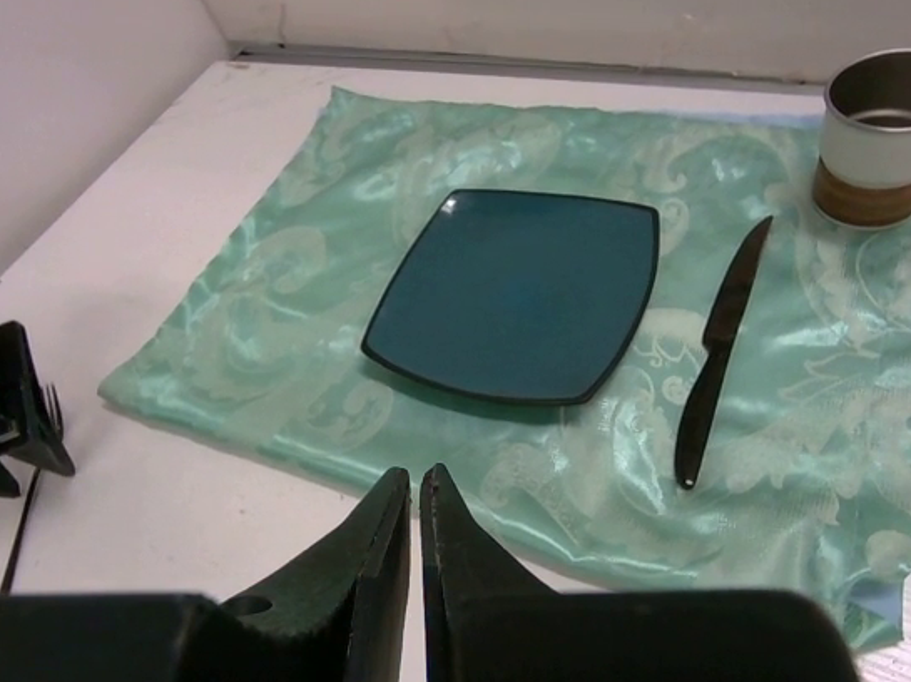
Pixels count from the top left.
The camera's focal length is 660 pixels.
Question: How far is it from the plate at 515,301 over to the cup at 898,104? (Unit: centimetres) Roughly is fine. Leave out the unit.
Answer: 26

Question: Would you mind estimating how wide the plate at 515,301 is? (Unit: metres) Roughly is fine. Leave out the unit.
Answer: 0.19

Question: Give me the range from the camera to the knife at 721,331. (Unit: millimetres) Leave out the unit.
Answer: 414

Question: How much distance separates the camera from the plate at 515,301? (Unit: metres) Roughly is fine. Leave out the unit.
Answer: 0.46

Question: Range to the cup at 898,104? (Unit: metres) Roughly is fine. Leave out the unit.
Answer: 0.41

